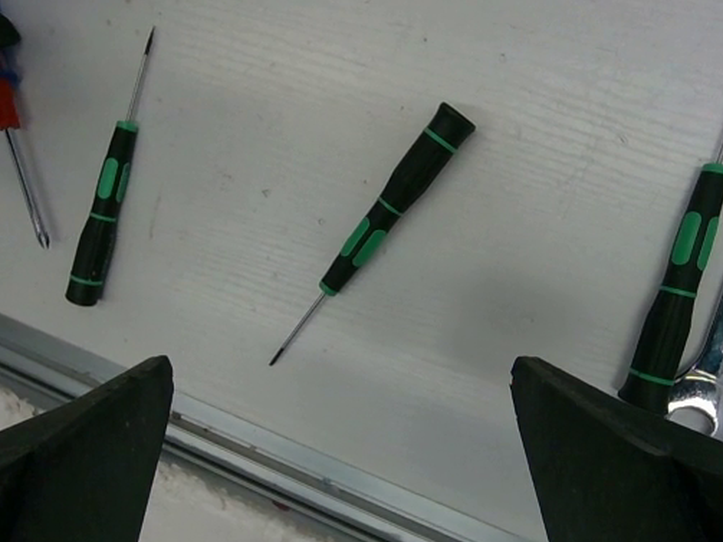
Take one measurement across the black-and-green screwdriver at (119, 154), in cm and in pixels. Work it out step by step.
Physical span ~ 14.6 cm
Edges: (80, 305), (153, 27)
Apparent span = sqrt((153 - 80)**2 + (305 - 27)**2) = 287 px
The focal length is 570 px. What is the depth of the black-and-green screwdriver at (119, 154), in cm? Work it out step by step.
Depth = focal length * physical span / apparent span = 570 * 14.6 / 287 = 29.0 cm
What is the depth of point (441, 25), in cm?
24.1
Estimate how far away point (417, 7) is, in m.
0.243
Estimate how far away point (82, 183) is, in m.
0.303
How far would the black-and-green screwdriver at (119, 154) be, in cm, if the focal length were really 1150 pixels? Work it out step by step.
Depth = focal length * physical span / apparent span = 1150 * 14.6 / 287 = 58.5 cm
